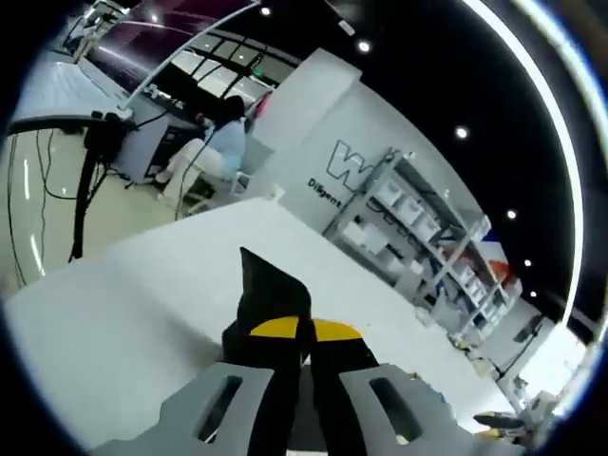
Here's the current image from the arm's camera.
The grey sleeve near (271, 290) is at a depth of 0.129 m.
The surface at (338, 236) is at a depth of 2.126 m.
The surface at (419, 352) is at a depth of 0.490 m.
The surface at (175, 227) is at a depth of 0.283 m.
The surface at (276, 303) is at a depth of 0.126 m.
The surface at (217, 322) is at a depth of 0.200 m.
